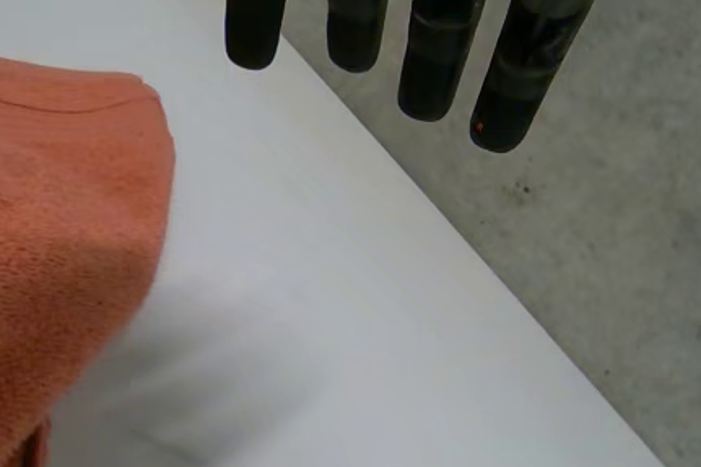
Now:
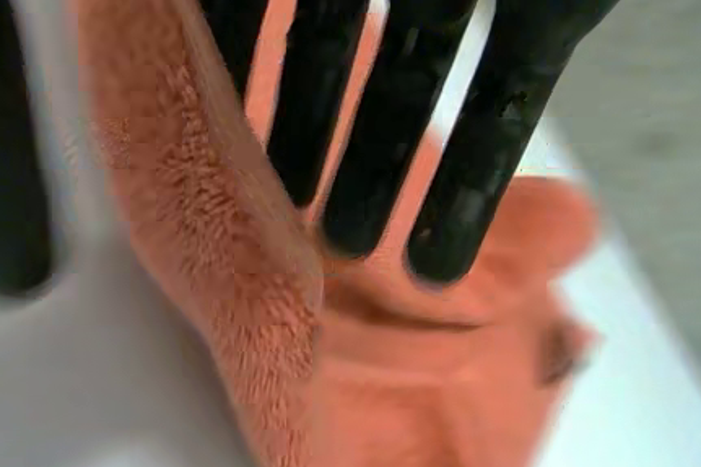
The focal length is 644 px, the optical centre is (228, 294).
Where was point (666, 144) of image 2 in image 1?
[522, 191]
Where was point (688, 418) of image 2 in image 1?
[605, 448]
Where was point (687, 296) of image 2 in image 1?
[576, 329]
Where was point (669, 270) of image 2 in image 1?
[554, 307]
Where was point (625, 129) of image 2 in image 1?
[484, 183]
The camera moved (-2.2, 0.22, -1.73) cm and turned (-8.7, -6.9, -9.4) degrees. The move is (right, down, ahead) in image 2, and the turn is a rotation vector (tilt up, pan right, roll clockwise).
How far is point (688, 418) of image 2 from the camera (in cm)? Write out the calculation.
Same point in image 1: (605, 448)
Lens distortion: too large to triangulate
Depth ≈ 54.0 cm
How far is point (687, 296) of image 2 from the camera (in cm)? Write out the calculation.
Same point in image 1: (576, 329)
Lens distortion: small
Corrected for the turn = (576, 329) rotated by (8.7, 6.9, 9.4) degrees = (679, 298)
Disparity in x = 679 - 687 = -8 px, too small to triangulate
Depth ≈ 60.6 cm
